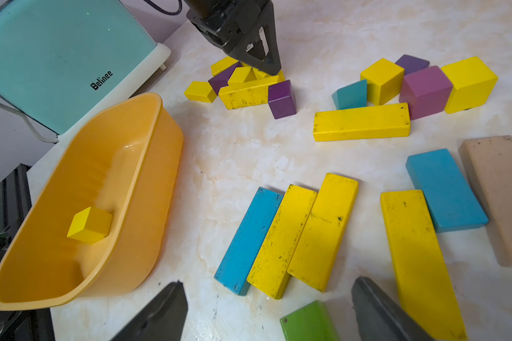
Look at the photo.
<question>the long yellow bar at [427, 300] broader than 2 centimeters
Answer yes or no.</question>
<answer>Yes.</answer>
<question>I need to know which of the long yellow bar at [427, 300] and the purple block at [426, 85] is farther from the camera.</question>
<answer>It would be the purple block.</answer>
